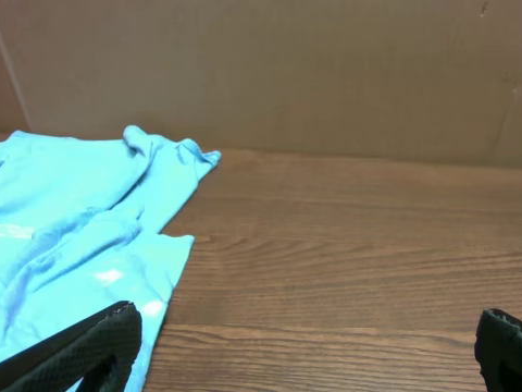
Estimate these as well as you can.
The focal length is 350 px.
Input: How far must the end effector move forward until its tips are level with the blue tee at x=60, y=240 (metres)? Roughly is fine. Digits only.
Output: 0.21
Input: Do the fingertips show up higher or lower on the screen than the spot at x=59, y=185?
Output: Lower
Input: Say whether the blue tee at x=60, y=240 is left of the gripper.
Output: Yes
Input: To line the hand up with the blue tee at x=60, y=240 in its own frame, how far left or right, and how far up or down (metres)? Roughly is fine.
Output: 0.24 left; 0.11 down
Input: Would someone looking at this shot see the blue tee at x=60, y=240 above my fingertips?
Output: Yes
